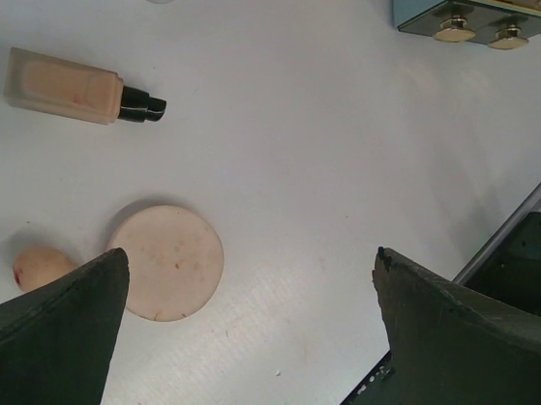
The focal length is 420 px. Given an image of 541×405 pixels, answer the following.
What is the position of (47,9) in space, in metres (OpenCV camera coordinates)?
(-0.157, -0.136, 0.286)

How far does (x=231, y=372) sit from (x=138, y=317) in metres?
0.092

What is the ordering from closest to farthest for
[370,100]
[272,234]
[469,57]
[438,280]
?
[438,280] < [272,234] < [370,100] < [469,57]

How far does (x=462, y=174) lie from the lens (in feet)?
1.527

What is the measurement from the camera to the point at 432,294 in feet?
0.333

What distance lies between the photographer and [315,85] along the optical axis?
0.383 metres

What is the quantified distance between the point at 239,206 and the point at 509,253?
1.083 feet

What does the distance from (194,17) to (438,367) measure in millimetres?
318

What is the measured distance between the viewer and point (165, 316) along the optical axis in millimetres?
305

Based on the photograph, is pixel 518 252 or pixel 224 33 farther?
pixel 518 252

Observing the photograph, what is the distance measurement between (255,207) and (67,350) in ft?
0.853

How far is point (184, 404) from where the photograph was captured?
1.058ft

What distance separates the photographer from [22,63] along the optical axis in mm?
253

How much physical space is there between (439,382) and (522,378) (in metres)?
0.033

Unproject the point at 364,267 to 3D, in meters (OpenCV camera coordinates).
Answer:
(0.090, 0.063, 0.403)

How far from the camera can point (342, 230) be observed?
393mm

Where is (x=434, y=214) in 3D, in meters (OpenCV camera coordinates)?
(0.173, 0.012, 0.446)

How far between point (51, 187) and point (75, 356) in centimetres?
21.5

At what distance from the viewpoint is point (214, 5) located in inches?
13.44

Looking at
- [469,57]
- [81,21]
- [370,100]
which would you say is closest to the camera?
[81,21]

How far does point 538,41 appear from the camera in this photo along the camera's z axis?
531 millimetres

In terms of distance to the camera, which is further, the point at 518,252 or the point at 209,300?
the point at 518,252

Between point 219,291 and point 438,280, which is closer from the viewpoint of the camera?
point 438,280
